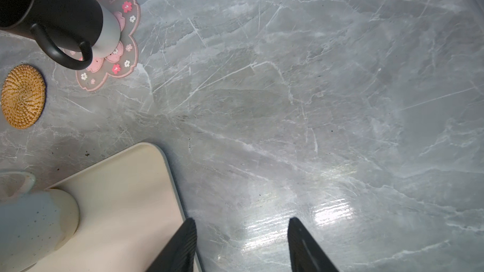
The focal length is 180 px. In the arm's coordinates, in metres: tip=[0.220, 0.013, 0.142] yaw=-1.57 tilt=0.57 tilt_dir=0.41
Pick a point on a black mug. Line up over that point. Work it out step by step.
Black mug: pixel (43, 8)
Where the gripper would land: (266, 173)
Error right in the picture ≈ -0.216 m
Error up in the picture ≈ 0.168 m
Picture right, in the arm's axes = (cos(yaw), sin(yaw)) = (cos(-1.57), sin(-1.57)) = (0.001, -1.000)
Picture up, in the arm's axes = (-sin(yaw), cos(yaw)) = (1.000, 0.001)
Move = error right · picture right + error up · picture up = -0.216 · (0.001, -1.000) + 0.168 · (1.000, 0.001) = (0.168, 0.216) m
Target = tip + move = (0.220, 0.013) + (0.168, 0.216) = (0.388, 0.229) m
Length of the move = √(0.168² + 0.216²) = 0.274 m
Lined up before the move (within 0.02 m)? 0.274 ≥ 0.02, so no
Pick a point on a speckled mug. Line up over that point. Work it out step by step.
Speckled mug: pixel (35, 220)
Where the gripper would land: (266, 173)
Error right in the picture ≈ -0.284 m
Error up in the picture ≈ -0.055 m
Picture right, in the arm's axes = (cos(yaw), sin(yaw)) = (cos(-1.57), sin(-1.57)) = (0.001, -1.000)
Picture up, in the arm's axes = (-sin(yaw), cos(yaw)) = (1.000, 0.001)
Move = error right · picture right + error up · picture up = -0.284 · (0.001, -1.000) + (-0.055) · (1.000, 0.001) = (-0.055, 0.284) m
Target = tip + move = (0.220, 0.013) + (-0.055, 0.284) = (0.165, 0.297) m
Length of the move = √((-0.055)² + 0.284²) = 0.289 m
Lined up before the move (within 0.02 m)? 0.289 ≥ 0.02, so no
